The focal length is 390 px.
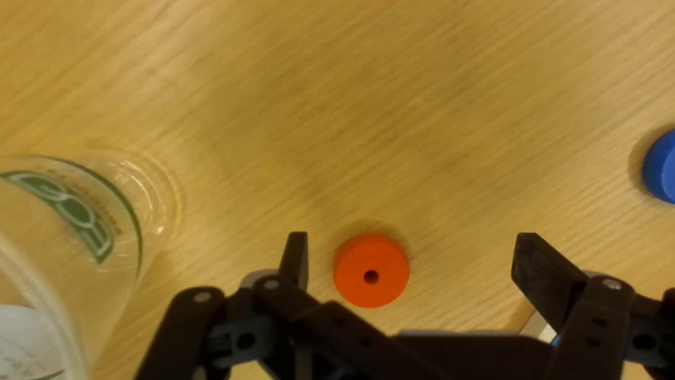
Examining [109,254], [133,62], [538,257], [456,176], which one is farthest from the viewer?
[456,176]

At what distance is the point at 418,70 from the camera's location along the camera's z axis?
0.172 meters

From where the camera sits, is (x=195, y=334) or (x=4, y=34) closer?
(x=195, y=334)

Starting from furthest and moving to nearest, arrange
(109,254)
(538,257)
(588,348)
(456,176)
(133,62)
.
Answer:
(456,176)
(133,62)
(538,257)
(109,254)
(588,348)

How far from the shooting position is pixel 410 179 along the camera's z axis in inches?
7.27

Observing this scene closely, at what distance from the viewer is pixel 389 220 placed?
19.0cm

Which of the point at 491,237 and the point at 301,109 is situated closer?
the point at 301,109

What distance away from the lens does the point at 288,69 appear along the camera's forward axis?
168mm

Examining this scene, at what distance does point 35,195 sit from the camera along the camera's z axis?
97 millimetres

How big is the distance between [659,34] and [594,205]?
81 millimetres

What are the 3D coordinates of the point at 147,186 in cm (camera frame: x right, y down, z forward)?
(-8.0, -0.3, 16.2)

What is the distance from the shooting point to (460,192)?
0.188 meters

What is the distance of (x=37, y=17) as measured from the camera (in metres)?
0.156

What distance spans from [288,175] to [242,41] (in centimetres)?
6.1

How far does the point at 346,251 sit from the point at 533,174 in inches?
3.85

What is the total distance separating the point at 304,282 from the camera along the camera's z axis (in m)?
0.136

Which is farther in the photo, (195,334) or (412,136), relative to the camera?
(412,136)

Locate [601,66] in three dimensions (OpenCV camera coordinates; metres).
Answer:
(0.119, -0.057, 0.176)

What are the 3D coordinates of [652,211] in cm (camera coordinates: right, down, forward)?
(15.9, 1.0, 19.7)

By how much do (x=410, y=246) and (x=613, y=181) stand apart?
0.343ft

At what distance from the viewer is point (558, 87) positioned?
0.177 meters

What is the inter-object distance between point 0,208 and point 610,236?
242 mm
